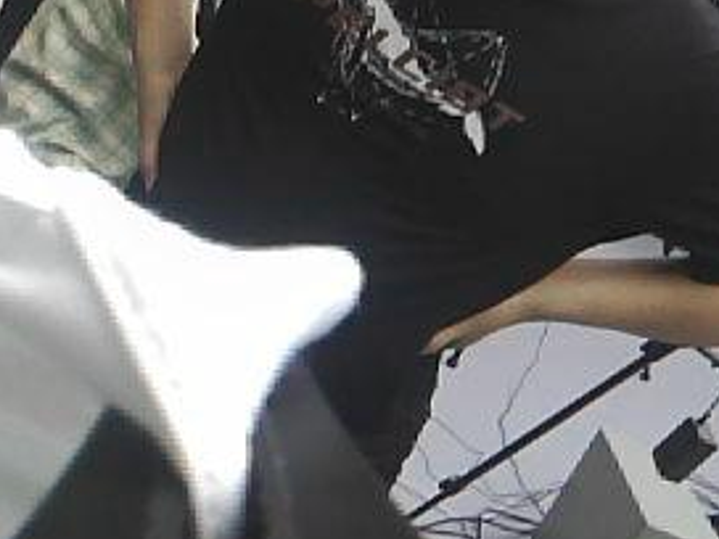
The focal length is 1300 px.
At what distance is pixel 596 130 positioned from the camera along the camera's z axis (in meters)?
0.945

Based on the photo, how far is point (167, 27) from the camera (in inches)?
42.79

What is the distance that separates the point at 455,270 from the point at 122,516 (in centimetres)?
93.5

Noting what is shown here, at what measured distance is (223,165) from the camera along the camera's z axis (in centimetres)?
105.0

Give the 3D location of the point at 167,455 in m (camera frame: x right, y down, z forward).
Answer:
(-0.014, 0.014, 0.098)

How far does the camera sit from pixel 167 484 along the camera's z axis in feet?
0.308

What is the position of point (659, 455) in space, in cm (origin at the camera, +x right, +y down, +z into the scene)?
(51.5, 31.6, 244.1)

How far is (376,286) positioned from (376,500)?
3.080 feet

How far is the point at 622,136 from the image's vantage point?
947 millimetres

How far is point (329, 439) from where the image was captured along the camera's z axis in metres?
0.102

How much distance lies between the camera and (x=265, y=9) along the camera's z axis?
990 mm

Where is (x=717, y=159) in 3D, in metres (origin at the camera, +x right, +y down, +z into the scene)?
(0.251, -0.080, 0.964)

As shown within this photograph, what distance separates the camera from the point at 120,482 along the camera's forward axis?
0.306 ft

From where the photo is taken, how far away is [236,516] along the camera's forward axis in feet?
0.326
